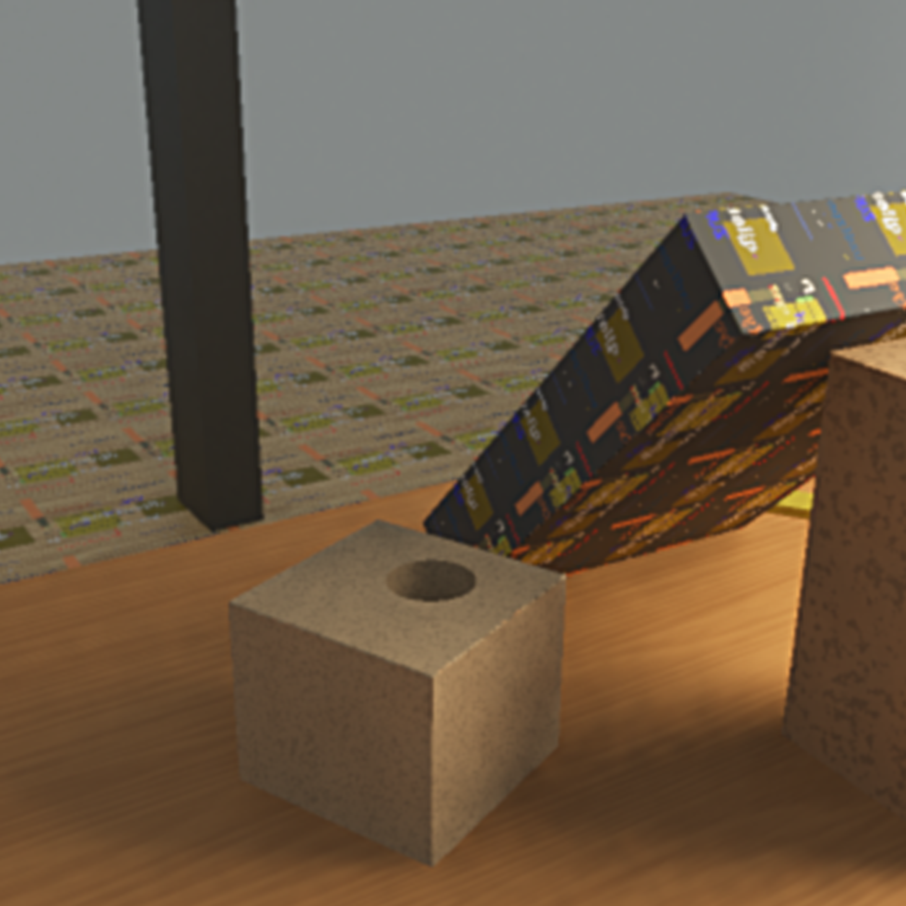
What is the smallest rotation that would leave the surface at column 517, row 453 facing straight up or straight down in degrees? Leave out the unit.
90
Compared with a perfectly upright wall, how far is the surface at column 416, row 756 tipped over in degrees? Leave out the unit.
0
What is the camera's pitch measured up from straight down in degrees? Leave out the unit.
69
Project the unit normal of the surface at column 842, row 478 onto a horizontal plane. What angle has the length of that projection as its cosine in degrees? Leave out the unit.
0
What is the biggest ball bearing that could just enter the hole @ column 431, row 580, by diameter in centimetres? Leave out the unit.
3.1
